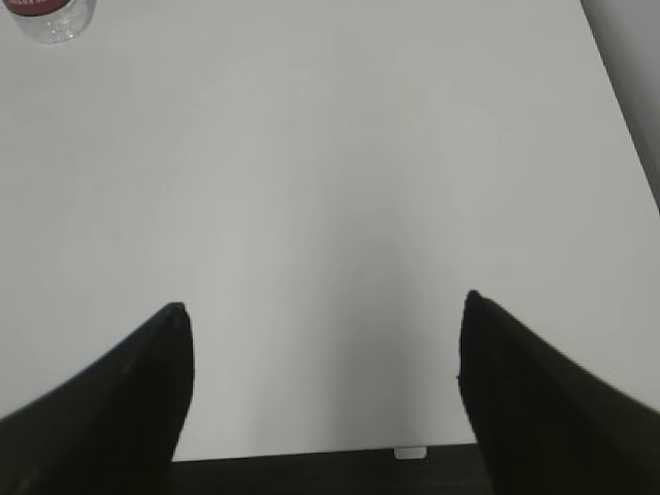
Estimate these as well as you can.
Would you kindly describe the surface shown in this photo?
It is a plain, smooth, white or light grey surface, like a tabletop.
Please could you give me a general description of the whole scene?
The view looks down on a mostly empty, pale surface, with two dark gripper fingers reaching in from the lower corners. Part of a clear container with a dark red section is visible in the top left corner, and a dark strip with a small white piece runs along the bottom edge.
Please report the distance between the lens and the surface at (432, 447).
33.5 cm
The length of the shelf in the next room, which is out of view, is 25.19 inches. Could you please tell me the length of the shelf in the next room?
The shelf in the next room is 25.19 inches long.
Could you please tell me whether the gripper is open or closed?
It is open.
